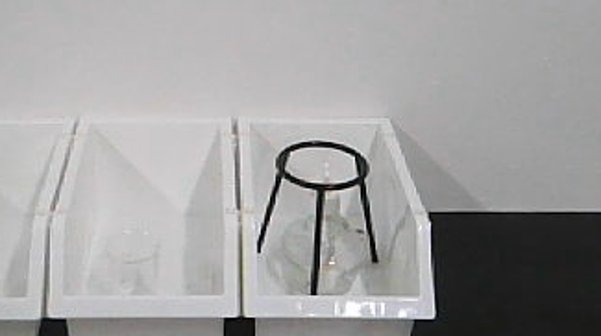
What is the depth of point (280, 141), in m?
0.910
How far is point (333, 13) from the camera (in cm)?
87.3
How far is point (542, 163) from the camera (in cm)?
94.6
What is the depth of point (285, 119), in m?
0.914
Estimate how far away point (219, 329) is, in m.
0.757
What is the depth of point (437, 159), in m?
0.936
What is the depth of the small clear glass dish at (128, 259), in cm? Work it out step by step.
True span: about 4.9 cm
Edges: (102, 259), (154, 259)
Span in the image = 154 - 102 = 52 px
Focal length: about 910 px
Distance = focal length * true span / span in the image = 910 * 4.9 / 52 = 85.8 cm
